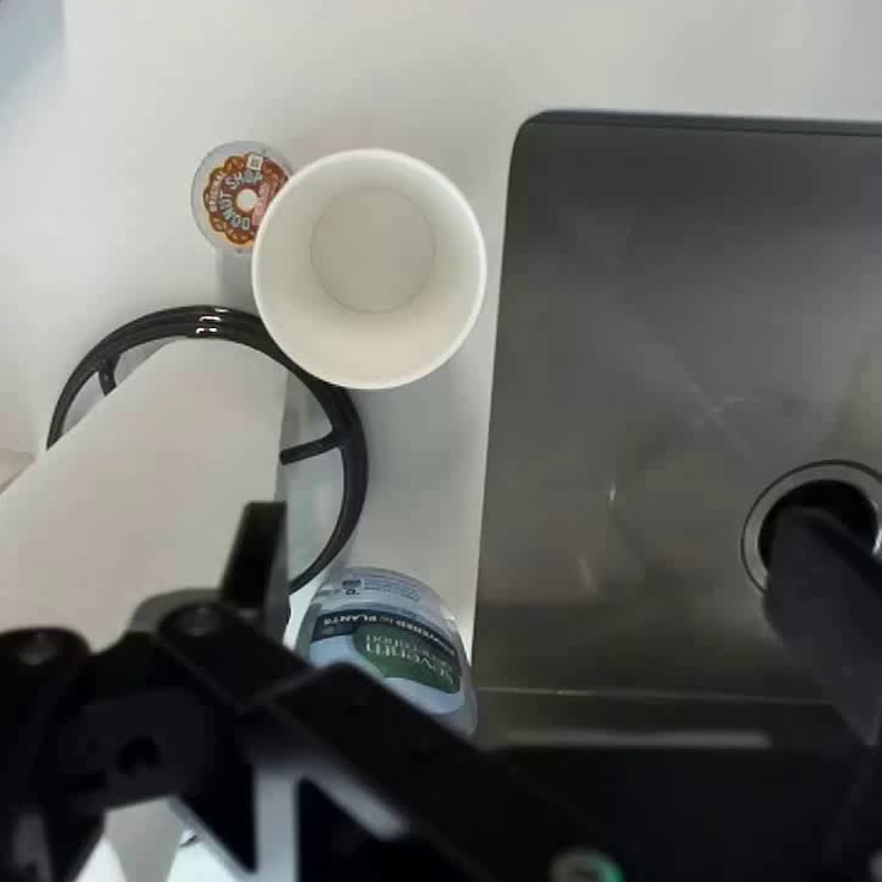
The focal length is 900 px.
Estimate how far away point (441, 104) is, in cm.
43.1
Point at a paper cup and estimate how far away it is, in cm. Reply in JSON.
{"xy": [370, 271], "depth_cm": 44.8}
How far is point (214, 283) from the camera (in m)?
0.456
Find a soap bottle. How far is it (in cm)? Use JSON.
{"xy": [390, 651], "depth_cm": 40.6}
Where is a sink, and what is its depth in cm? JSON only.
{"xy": [669, 308], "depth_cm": 63.1}
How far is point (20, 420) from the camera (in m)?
0.479
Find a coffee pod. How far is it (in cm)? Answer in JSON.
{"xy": [238, 196], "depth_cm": 40.1}
